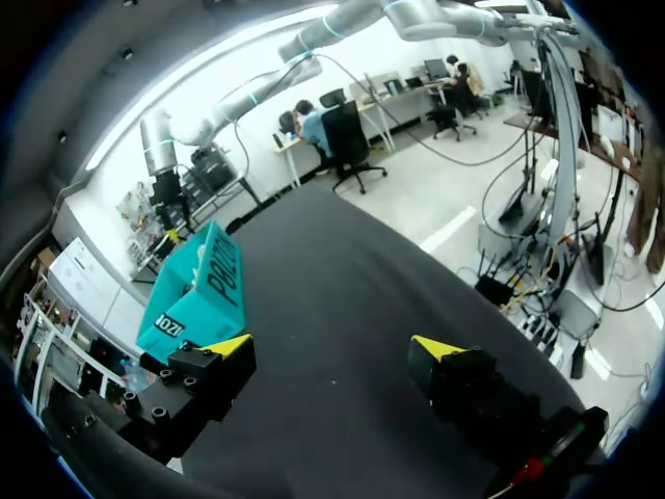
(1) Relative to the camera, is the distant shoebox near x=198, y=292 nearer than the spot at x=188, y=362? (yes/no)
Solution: no
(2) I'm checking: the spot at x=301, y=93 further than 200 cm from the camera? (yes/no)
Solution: yes
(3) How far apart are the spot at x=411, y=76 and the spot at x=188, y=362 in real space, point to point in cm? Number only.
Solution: 449
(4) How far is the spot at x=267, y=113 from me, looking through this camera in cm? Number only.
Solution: 251
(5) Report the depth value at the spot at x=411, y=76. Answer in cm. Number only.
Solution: 278
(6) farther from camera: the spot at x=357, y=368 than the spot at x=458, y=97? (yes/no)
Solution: no
